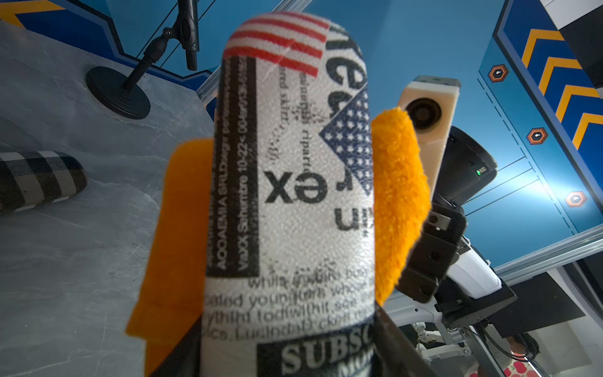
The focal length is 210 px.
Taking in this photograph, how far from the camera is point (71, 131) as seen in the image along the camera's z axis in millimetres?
339

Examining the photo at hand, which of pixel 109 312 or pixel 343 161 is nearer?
pixel 343 161

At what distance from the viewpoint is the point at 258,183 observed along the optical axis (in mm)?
64

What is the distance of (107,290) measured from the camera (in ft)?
0.91

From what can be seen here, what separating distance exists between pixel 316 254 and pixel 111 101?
54.0cm

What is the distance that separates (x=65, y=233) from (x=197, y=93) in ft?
2.07

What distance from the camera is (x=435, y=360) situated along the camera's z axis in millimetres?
945

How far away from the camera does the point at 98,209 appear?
31.6cm

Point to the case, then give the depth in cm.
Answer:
(294, 202), 6.5 cm

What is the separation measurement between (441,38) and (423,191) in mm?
749

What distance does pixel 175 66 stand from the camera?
638 millimetres

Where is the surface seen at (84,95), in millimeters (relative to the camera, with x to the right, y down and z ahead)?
(-390, -155, 389)

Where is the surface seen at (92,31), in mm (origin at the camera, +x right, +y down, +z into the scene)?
(-414, -295, 431)

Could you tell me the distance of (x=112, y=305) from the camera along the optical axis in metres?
0.28

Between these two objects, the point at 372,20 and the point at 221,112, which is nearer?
the point at 221,112

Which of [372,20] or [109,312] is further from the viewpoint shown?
[372,20]

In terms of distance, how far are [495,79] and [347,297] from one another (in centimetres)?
81.8

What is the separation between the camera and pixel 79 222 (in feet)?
0.95
